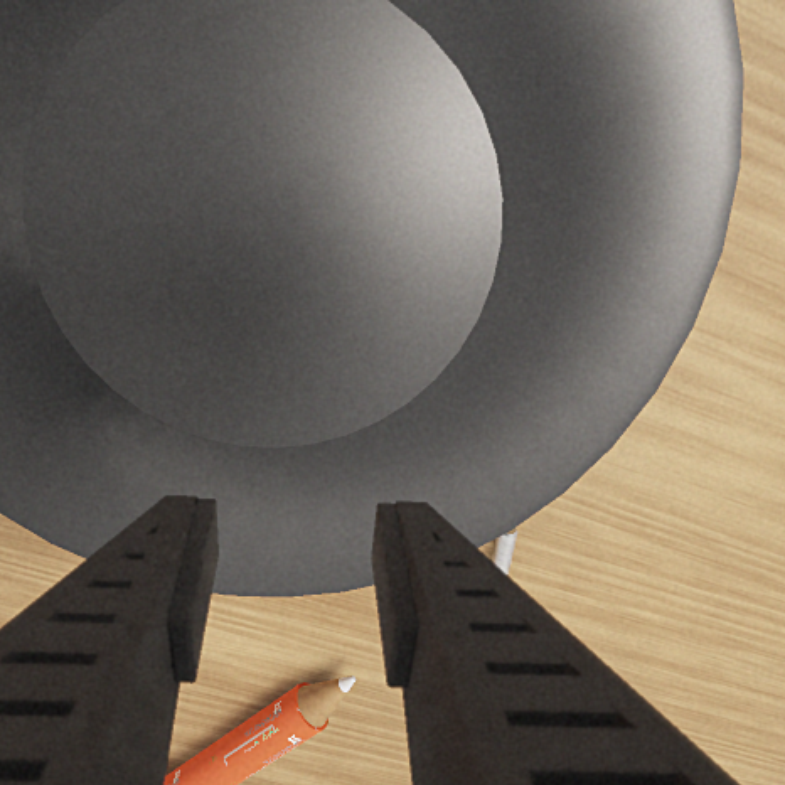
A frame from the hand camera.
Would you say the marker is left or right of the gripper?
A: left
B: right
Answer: A
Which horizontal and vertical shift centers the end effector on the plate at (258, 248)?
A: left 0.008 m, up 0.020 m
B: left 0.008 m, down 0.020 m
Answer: A
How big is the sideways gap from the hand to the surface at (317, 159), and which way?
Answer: right 0.003 m
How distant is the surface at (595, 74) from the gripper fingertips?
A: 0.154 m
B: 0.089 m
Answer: B
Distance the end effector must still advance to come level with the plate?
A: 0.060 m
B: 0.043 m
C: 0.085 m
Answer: A
